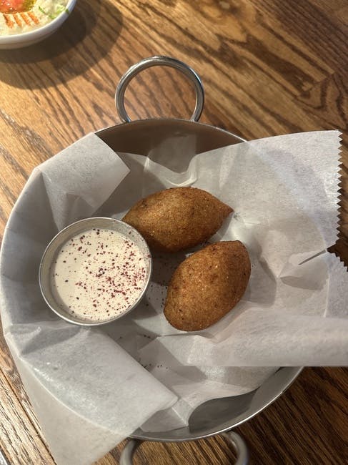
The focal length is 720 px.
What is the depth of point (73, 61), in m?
0.525
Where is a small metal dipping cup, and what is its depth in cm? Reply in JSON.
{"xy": [64, 240], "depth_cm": 43.7}
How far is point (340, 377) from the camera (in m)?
0.420
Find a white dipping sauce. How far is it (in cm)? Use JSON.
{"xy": [98, 275], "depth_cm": 43.0}
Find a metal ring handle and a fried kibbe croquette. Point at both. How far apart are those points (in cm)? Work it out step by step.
Metal ring handle: at (153, 64), depth ≈ 43.4 cm
Fried kibbe croquette: at (177, 217), depth ≈ 43.4 cm
Offset across the image ≈ 9.4 cm
Depth offset = 43.4 - 43.4 = 0.0 cm
Straight-line distance = √(offset across the image² + depth offset²) = √(9.4² + 0.0²) = 9.4 cm
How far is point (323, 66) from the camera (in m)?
0.520
